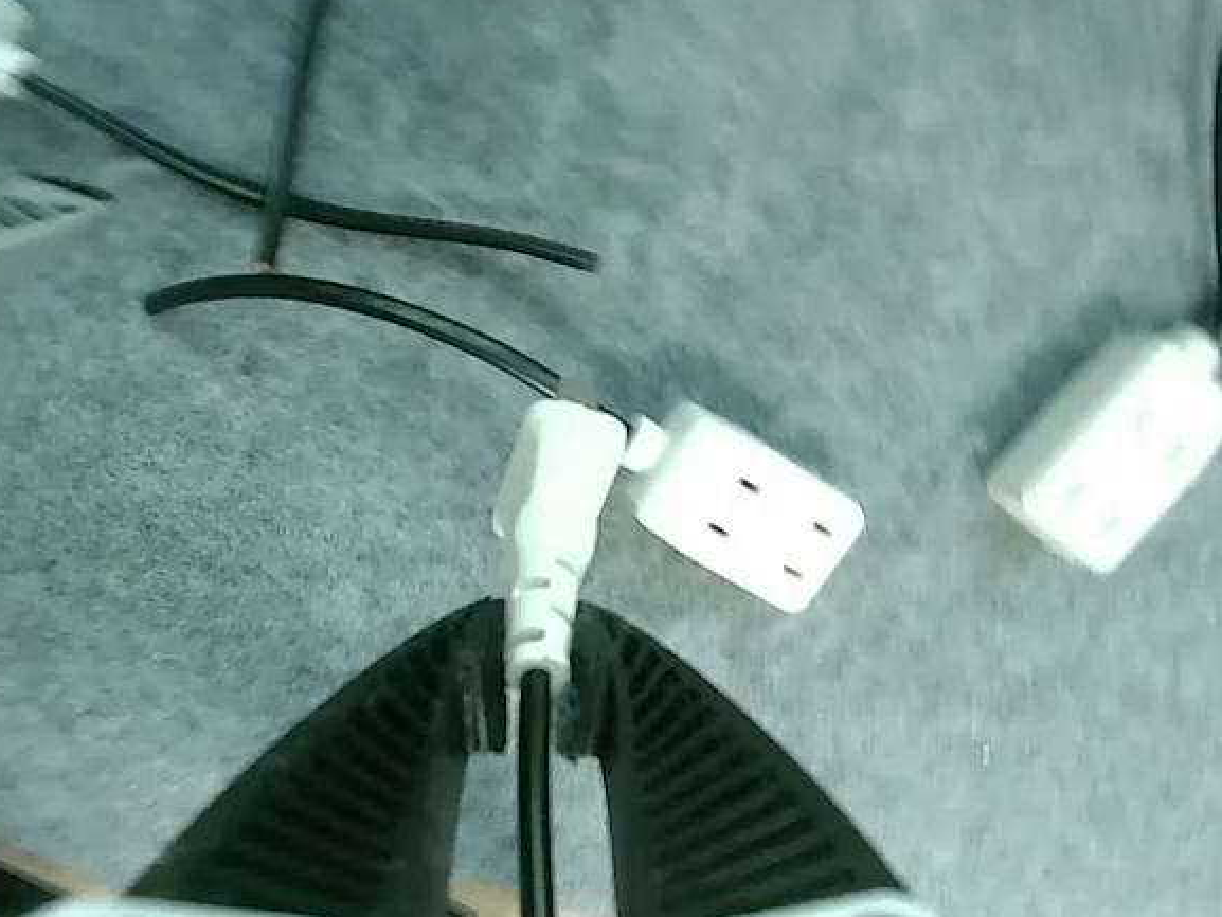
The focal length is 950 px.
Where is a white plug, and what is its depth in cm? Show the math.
Location: (1119, 443)
Edges: (1038, 536), (1212, 340)
Apparent size = √((1212 − 1038)² + (536 − 340)²) = 262 px
Physical size ≈ 6.0 cm
Depth = focal length × physical size / apparent size = 950 × 6.0 / 262 = 21.8 cm
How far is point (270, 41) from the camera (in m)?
0.205
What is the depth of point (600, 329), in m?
0.221
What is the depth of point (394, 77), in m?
0.207
